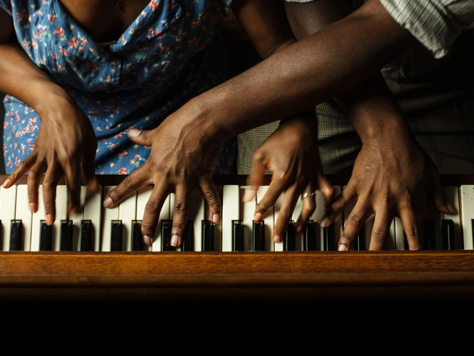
Depth of the black piano key at (208,236) from the viewer? Use a full sentence. In this image, the depth of the black piano key at (208,236) is roughly 87.2cm.
Q: distance between the black piano key at (208,236) and the white piano key at (229,214)? Use a full sentence. A straight line from the black piano key at (208,236) to the white piano key at (229,214) would be 4.2cm long.
the depth at the white piano key at (229,214)? Use a full sentence. From the look of it, the white piano key at (229,214) is 88.0cm from the camera.
When you look at this photo, can you tell me which of the two, the surface at (52,123) or the surface at (135,117), is positioned farther away from the camera that took it? Use a full sentence. Between the surface at (52,123) and the surface at (135,117), the greater distance from the camera belongs to the surface at (135,117).
How much distance separates the camera from the surface at (215,118)? Use a full sentence. The picture puts the surface at (215,118) at a depth of 87.7cm.
